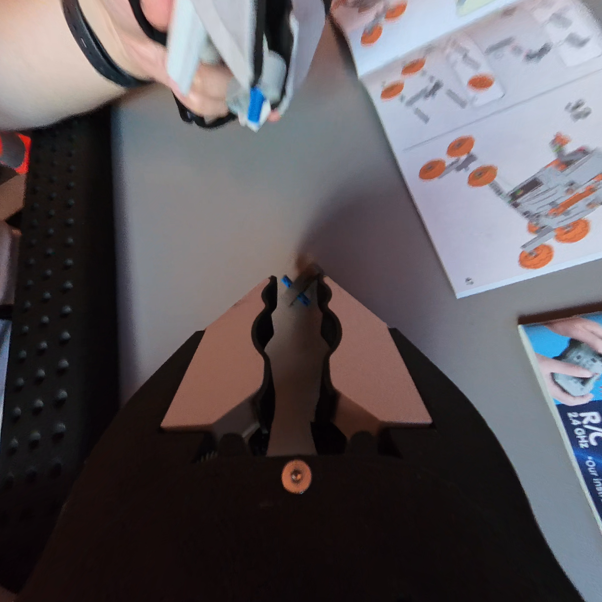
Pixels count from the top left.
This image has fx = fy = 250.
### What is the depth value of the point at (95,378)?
7 inches, roughly.

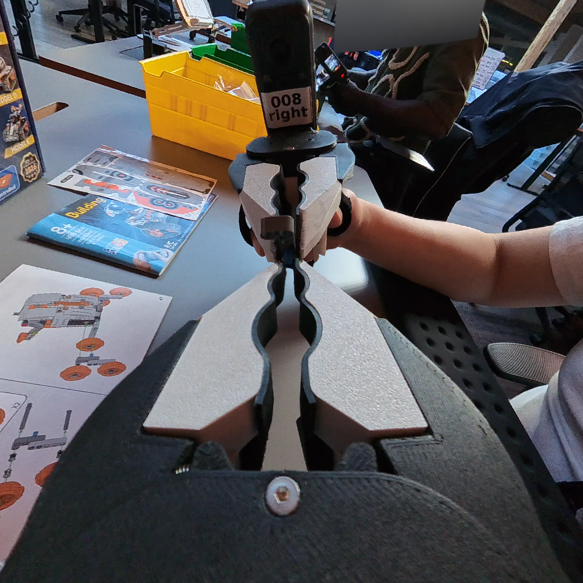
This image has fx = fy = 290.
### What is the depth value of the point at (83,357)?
8 inches, roughly.

